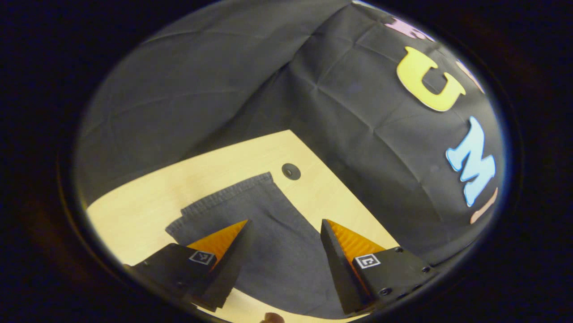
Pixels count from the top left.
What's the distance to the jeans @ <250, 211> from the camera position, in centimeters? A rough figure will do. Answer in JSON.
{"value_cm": 29}
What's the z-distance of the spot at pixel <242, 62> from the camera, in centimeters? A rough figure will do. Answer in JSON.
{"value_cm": 54}
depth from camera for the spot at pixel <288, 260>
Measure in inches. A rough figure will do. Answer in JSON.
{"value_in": 9}
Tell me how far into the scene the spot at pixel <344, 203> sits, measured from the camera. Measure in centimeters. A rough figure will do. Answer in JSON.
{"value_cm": 41}
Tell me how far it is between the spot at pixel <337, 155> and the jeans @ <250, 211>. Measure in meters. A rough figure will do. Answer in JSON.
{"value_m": 0.54}
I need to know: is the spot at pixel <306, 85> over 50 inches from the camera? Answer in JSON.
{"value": false}
